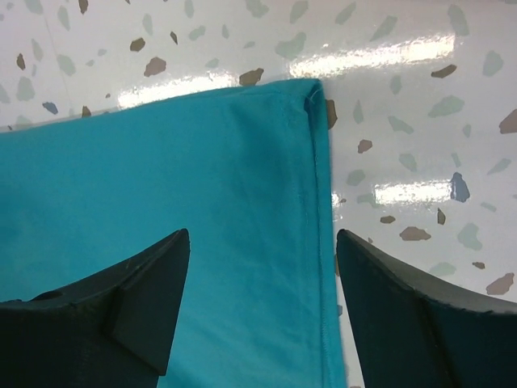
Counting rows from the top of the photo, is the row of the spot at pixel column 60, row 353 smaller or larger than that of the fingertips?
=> larger
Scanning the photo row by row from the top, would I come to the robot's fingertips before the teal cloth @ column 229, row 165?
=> no
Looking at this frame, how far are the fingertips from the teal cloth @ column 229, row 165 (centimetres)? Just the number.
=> 11.3
